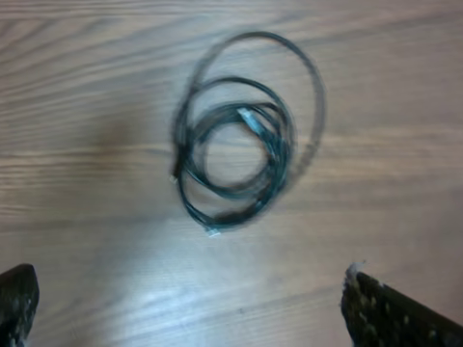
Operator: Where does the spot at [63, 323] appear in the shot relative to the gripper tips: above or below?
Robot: Below
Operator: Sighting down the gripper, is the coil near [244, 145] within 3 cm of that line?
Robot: No
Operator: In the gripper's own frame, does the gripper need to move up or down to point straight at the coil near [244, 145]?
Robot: Down
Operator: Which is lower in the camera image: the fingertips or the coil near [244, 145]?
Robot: The fingertips
